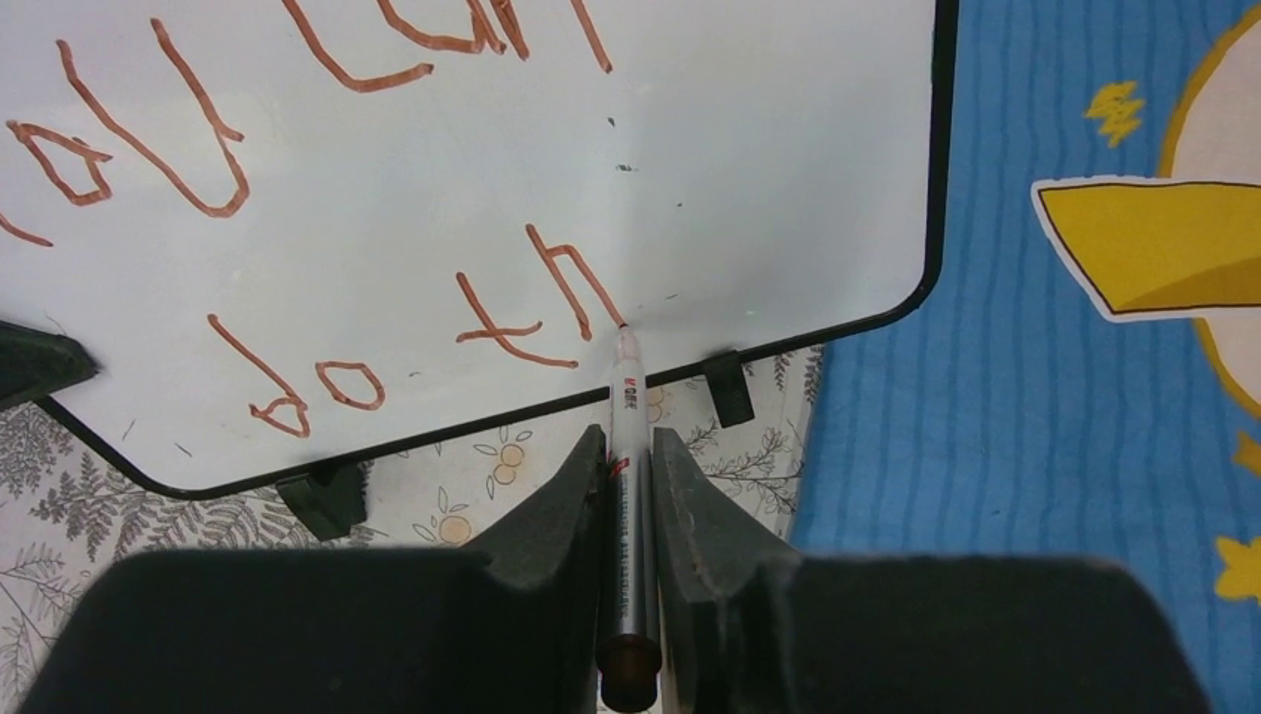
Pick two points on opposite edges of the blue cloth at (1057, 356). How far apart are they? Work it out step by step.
True size ≈ 13.2 cm
Endpoints: (827, 356), (1203, 356)
Size in pixels = 1203 − 827 = 376 px
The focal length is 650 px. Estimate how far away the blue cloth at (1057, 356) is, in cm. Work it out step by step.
Distance = focal length × true size ÷ size in pixels = 650 × 13.2 ÷ 376 = 22.8 cm
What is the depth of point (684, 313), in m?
0.207
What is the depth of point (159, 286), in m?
0.190
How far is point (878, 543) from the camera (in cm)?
22.0
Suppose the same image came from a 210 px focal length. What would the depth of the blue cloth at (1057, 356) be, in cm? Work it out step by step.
Distance = focal length × true size ÷ size in pixels = 210 × 13.2 ÷ 376 = 7.4 cm
